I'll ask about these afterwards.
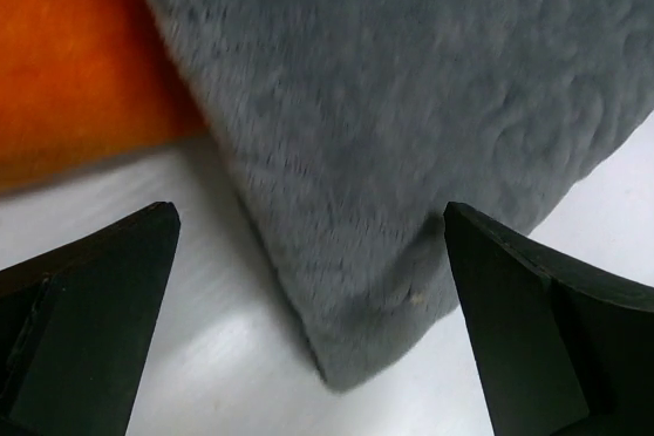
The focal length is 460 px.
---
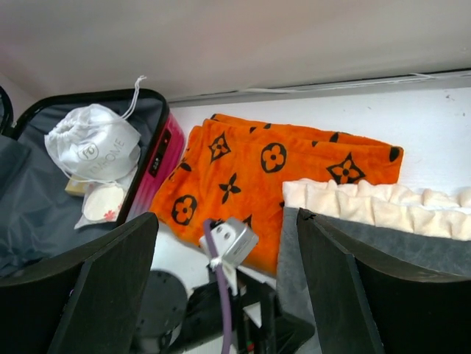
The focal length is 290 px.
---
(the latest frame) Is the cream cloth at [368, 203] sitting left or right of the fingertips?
right

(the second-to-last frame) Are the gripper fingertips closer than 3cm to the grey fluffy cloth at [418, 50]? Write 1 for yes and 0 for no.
0

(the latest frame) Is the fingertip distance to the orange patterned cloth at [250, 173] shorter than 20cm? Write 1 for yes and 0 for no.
0

